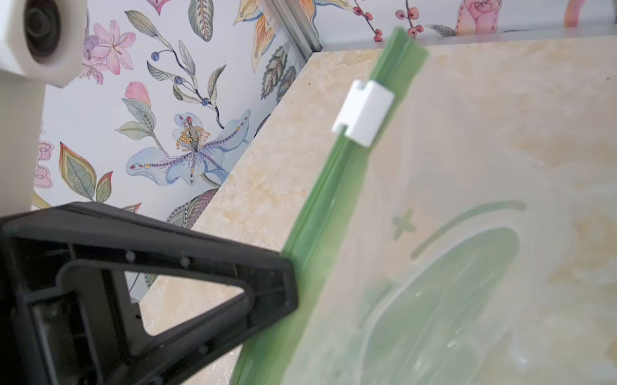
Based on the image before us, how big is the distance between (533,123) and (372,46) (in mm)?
294

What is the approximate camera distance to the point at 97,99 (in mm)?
443

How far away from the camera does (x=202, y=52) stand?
1.752 feet

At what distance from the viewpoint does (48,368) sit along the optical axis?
73mm

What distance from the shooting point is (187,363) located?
3.89 inches

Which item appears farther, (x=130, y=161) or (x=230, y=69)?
(x=230, y=69)

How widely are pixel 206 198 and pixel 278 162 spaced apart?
0.542 ft

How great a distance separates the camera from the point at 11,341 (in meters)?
0.073

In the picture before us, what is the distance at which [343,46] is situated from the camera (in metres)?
0.636

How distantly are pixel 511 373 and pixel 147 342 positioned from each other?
0.876 feet

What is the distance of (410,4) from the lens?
511 mm

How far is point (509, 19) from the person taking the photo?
467 millimetres

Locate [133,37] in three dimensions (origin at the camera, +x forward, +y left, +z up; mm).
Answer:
(458, 247, 204)

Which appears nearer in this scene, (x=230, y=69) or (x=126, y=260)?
(x=126, y=260)

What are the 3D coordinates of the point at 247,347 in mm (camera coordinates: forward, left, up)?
(110, 21, -48)

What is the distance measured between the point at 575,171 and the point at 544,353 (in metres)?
0.144

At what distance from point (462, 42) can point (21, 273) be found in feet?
1.733

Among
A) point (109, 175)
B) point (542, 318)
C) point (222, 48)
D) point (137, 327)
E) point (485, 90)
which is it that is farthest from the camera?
point (222, 48)

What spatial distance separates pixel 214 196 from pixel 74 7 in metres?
0.471

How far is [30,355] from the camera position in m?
0.072

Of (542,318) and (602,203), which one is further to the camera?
(602,203)

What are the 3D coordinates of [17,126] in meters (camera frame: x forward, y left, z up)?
(0.094, 0.092, 0.020)

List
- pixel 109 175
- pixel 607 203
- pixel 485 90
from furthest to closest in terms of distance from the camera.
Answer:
pixel 109 175 → pixel 485 90 → pixel 607 203
